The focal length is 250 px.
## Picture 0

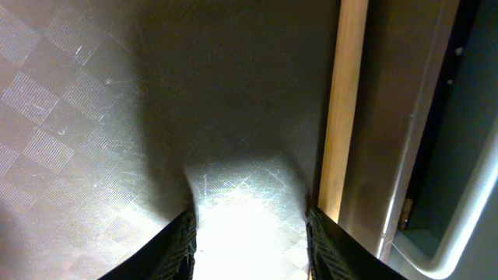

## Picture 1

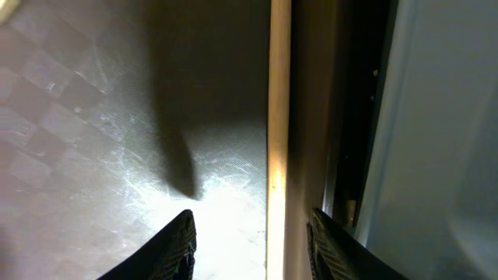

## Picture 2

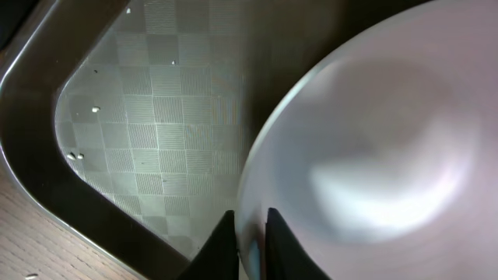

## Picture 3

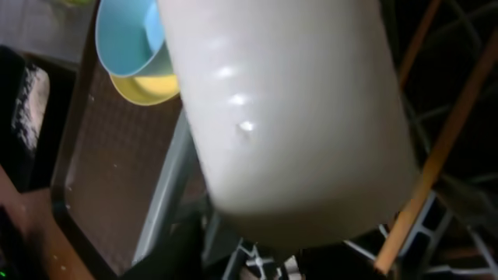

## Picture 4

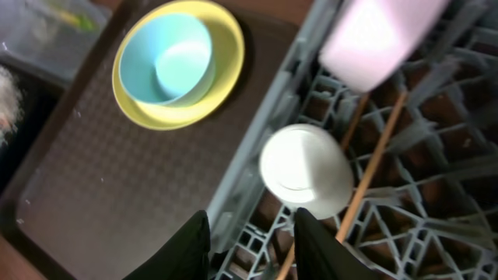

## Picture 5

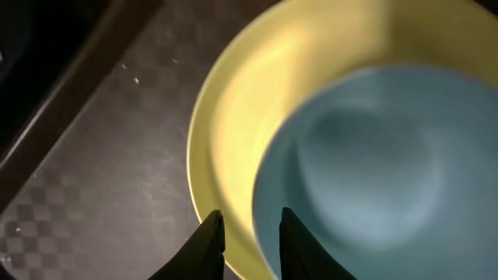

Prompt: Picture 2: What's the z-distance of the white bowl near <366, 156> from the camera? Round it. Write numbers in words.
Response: four inches

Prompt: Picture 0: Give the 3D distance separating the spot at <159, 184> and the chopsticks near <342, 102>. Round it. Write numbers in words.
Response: three inches

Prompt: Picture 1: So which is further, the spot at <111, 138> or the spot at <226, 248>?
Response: the spot at <226, 248>

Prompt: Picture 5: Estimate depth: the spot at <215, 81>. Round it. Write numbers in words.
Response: five inches

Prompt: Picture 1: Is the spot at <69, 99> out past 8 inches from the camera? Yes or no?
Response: no

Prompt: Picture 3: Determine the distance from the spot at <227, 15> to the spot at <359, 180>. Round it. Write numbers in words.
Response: two inches

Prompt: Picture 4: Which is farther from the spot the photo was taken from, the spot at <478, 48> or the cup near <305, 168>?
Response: the spot at <478, 48>

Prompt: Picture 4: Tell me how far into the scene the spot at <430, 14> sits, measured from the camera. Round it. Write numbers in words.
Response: six inches

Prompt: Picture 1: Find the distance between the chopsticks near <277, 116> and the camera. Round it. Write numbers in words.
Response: four inches

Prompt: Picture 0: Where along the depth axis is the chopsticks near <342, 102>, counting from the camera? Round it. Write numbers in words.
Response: three inches

